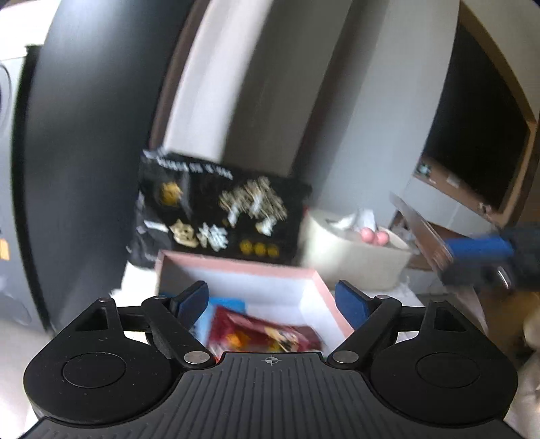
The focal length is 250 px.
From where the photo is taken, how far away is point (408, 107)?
0.929 m

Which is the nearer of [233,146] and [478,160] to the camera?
[233,146]

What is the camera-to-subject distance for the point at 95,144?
36.0 centimetres

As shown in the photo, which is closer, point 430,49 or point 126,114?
point 126,114

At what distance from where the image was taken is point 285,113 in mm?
738

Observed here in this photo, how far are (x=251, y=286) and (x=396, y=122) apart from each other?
1018 millimetres

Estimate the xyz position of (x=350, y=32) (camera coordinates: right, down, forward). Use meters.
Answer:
(0.345, -0.830, 0.823)

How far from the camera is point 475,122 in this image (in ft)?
3.985

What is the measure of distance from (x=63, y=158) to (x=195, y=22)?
351mm

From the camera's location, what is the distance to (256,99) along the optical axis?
674 millimetres

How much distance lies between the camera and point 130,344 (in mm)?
60

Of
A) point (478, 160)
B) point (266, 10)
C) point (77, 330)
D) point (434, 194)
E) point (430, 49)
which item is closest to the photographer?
point (77, 330)

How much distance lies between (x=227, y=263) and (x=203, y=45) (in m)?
0.315

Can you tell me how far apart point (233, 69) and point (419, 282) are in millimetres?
1741

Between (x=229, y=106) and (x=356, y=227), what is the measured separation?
28.5 centimetres

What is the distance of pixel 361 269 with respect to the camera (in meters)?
0.407

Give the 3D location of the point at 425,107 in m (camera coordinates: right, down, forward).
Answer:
(0.735, -0.550, 0.942)

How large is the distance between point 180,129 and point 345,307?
1.143 feet

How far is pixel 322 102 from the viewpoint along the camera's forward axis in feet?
3.616

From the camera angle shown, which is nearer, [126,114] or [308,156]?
[126,114]

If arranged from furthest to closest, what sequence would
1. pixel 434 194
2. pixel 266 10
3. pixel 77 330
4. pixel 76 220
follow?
pixel 434 194, pixel 76 220, pixel 266 10, pixel 77 330

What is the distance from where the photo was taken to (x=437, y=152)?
4.127ft

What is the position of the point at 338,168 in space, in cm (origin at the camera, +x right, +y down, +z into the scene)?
(27.8, -23.1, 100.3)
